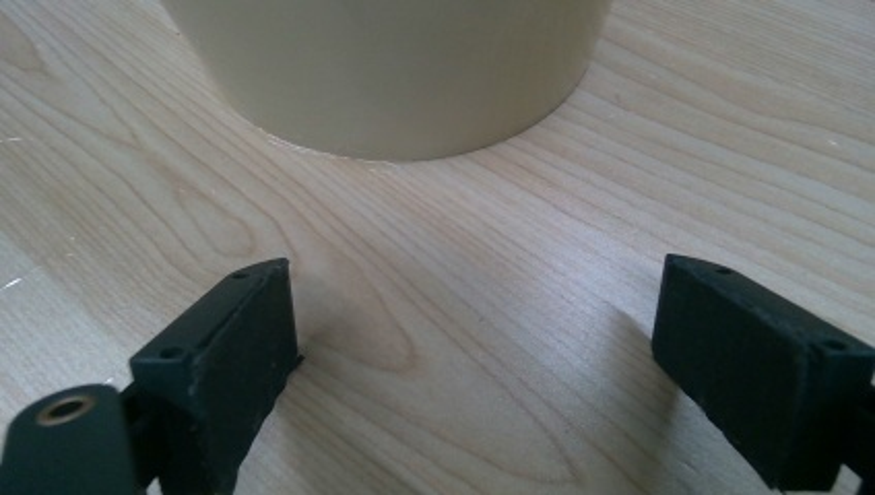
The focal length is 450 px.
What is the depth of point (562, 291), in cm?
10.7
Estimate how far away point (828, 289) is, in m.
0.107
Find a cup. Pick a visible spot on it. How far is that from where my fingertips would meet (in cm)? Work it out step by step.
Where the fingertips would meet: pixel (472, 273), depth: about 11.2 cm
Cup: pixel (378, 79), depth: about 10.1 cm
Ahead = object depth - fingertip depth = 10.1 - 11.2 = -1.1 cm
Right of the fingertips: about -2.2 cm
Down from the fingertips: about -4.4 cm
Total distance = sqrt(ahead^2 + right^2 + down^2) = sqrt((-1.1)^2 + (-2.2)^2 + (-4.4)^2) = 5.0 cm
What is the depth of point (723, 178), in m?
0.124
